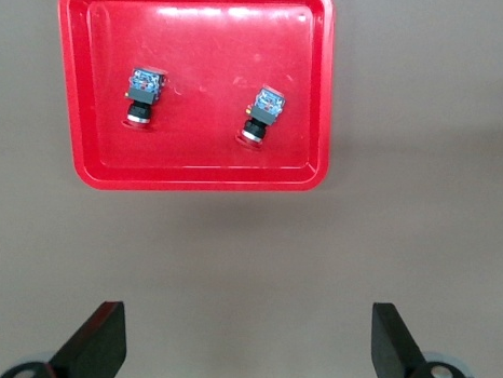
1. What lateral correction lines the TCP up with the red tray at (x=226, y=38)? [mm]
Left by 55 millimeters.
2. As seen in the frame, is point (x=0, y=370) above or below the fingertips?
Below.
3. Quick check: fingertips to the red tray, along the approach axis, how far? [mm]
388 millimeters.
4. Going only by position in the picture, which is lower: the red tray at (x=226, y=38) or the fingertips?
The fingertips.
